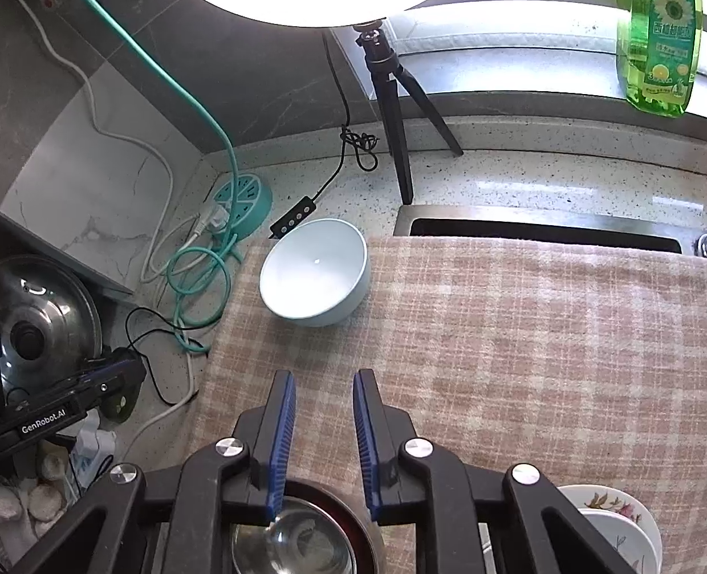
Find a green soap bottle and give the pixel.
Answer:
(658, 8)

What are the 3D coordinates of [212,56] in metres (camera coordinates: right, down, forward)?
(-0.184, -0.315, 0.375)

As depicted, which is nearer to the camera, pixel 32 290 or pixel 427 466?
pixel 427 466

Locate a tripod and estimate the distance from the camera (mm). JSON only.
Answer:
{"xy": [393, 82], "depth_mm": 307}

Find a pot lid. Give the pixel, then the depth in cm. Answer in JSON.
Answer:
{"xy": [31, 328], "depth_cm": 40.1}

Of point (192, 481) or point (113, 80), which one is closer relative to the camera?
point (192, 481)

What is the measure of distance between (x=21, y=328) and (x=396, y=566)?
0.64m

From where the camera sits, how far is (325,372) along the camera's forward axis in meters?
0.34

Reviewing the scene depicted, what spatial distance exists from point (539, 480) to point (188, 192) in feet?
2.13

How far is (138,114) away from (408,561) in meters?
0.70

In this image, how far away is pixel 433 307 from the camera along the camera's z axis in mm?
324

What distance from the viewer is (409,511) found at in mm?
66

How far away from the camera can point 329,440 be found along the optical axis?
307 millimetres

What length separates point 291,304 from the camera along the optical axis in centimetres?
33.7

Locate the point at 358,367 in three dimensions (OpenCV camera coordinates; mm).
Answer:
(5, 76, 327)

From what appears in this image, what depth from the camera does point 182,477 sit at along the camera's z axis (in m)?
0.06

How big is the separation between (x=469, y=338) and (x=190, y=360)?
0.37m

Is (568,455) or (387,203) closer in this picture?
(568,455)

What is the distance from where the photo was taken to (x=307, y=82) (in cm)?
40.3

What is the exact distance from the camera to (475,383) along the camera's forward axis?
11.06 inches
